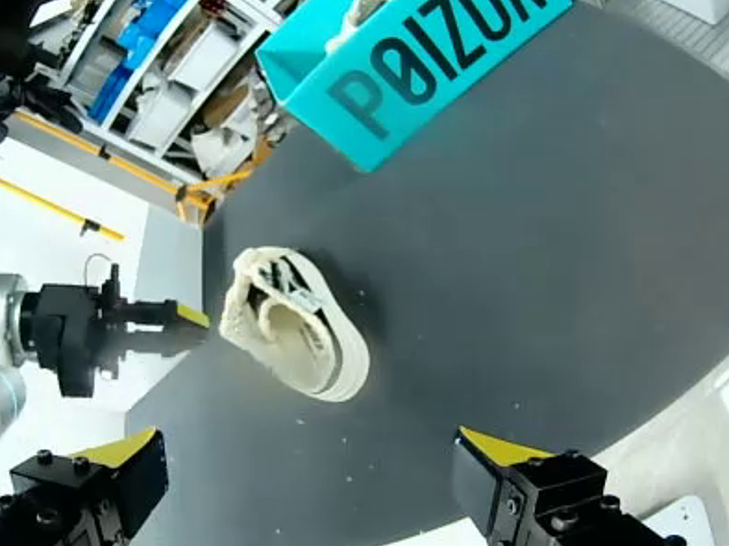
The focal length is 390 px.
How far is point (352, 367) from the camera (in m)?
0.382
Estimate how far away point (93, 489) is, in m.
0.071
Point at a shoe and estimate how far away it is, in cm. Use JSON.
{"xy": [282, 313], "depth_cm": 41.7}
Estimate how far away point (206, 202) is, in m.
2.372
